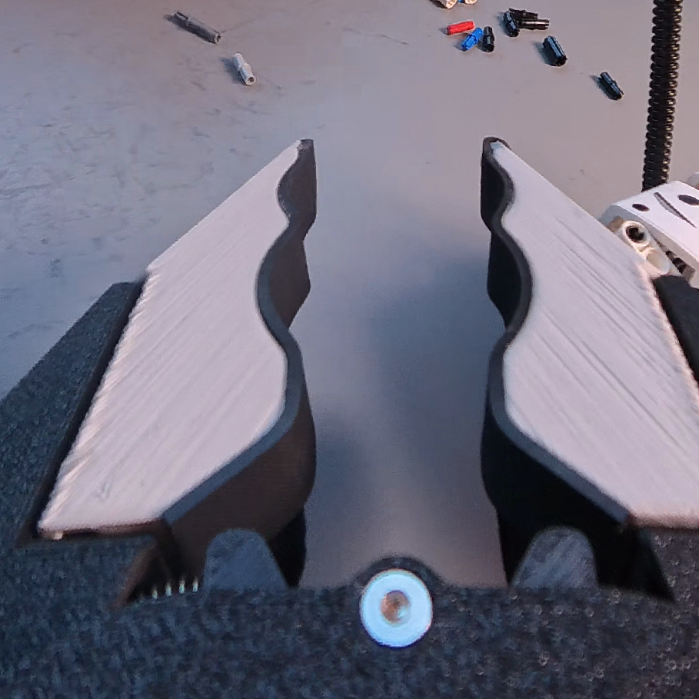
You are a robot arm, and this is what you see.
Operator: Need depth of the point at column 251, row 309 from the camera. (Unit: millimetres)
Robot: It's about 90 millimetres away.
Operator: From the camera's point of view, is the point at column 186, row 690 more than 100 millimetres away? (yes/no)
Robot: No
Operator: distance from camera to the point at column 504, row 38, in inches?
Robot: The point at column 504, row 38 sits about 11.3 inches away.
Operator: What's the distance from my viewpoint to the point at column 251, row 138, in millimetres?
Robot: Maybe 234 millimetres.
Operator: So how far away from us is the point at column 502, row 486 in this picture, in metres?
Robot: 0.081 metres.
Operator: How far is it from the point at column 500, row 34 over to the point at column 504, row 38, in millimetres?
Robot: The distance is about 3 millimetres.
